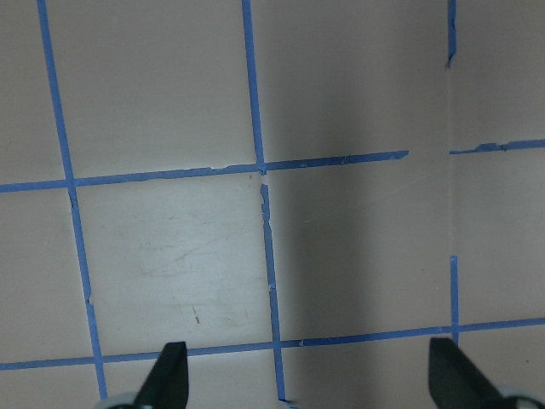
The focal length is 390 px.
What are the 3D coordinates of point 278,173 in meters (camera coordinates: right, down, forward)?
(0.005, -0.041, 0.498)

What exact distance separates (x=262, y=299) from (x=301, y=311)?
0.180 feet

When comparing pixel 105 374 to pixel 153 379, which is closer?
pixel 153 379

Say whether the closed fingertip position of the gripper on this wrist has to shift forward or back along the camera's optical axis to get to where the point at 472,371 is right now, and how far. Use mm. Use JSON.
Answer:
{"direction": "back", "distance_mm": 42}

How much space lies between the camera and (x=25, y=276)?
1.681ft

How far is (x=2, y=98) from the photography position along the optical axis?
1.571ft

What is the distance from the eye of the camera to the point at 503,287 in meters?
0.53

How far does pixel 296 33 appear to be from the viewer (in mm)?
474

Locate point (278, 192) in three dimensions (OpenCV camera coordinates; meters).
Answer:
(0.004, -0.018, 0.502)

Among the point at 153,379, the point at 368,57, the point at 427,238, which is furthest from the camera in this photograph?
the point at 427,238

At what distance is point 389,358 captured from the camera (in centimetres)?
53.8

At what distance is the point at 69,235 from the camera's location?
0.51 metres

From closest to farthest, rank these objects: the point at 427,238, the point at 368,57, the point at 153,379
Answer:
1. the point at 153,379
2. the point at 368,57
3. the point at 427,238

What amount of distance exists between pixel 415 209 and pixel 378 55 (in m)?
0.20

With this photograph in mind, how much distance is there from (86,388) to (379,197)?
0.47 metres

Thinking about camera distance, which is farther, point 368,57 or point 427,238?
point 427,238

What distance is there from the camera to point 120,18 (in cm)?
46.8

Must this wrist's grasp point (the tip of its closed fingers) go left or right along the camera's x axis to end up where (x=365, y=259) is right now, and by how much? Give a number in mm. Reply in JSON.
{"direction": "right", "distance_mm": 106}

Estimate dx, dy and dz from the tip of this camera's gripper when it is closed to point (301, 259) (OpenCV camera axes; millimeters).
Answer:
(23, 12, 355)

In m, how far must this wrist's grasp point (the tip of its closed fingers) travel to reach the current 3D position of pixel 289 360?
0.41

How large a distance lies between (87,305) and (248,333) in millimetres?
215

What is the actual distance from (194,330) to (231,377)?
83 mm

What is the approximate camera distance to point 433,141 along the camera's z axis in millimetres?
496

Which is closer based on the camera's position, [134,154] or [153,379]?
[153,379]

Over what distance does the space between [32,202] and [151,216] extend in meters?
0.15

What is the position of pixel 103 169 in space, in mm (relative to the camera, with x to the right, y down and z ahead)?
(-214, -46, 494)

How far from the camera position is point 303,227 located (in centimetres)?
50.9
